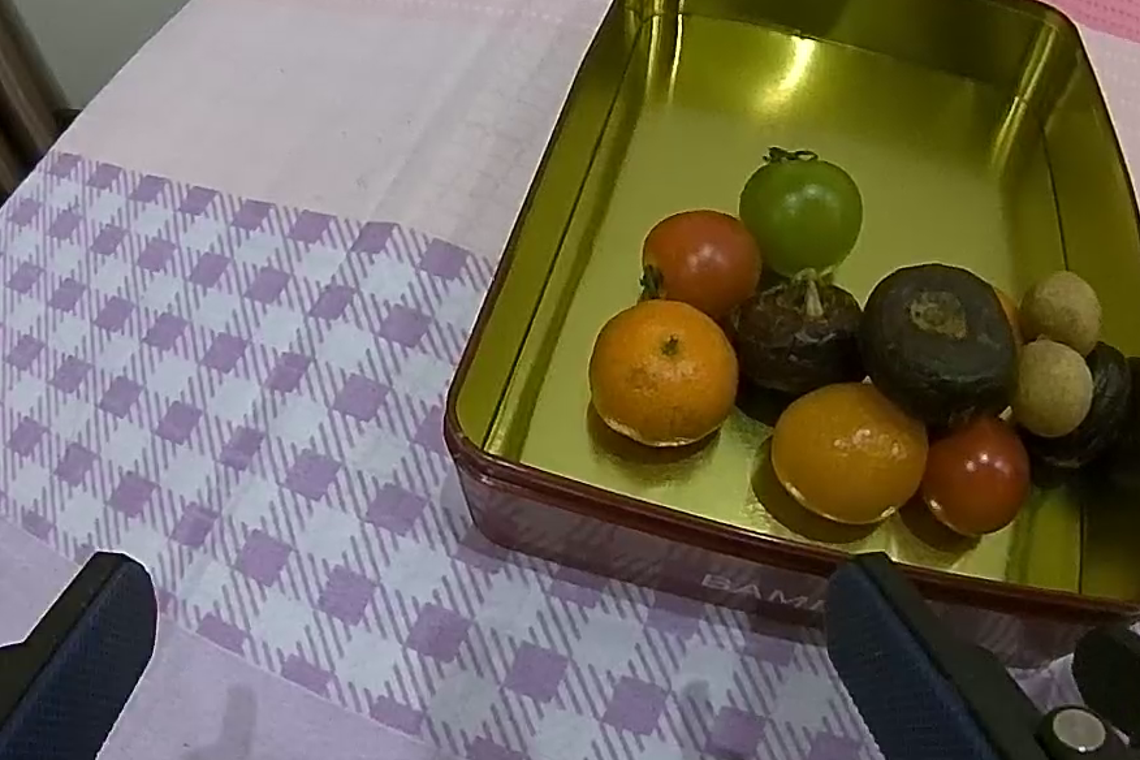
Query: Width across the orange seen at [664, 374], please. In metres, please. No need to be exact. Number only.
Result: 0.04
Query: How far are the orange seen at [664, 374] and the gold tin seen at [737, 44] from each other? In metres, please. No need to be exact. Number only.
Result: 0.18
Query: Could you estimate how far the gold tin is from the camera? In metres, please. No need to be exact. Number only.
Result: 0.30
